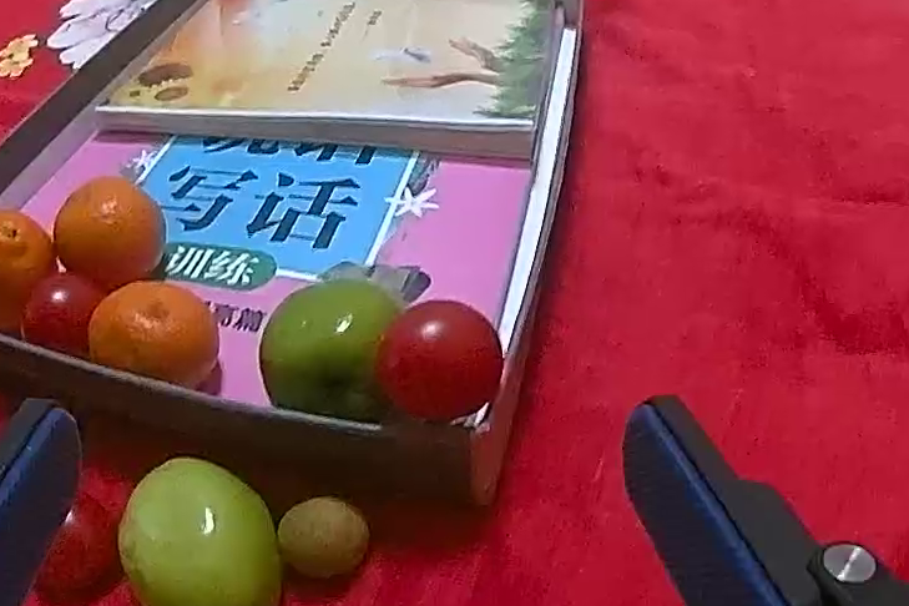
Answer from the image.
[request] Guess how far the smooth green fruit @ (195, 541) is from the lens.
[reply] roughly 16.6 centimetres
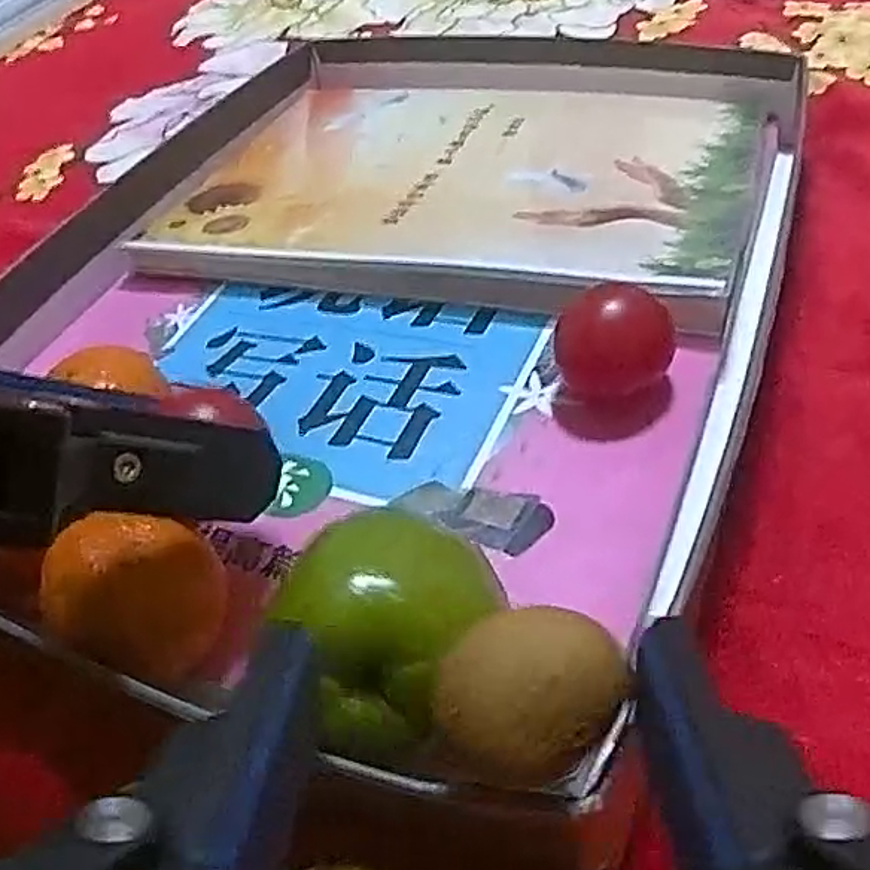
[request] Guess how far the green apple @ (382, 590) is from the lens.
[reply] roughly 13.6 centimetres
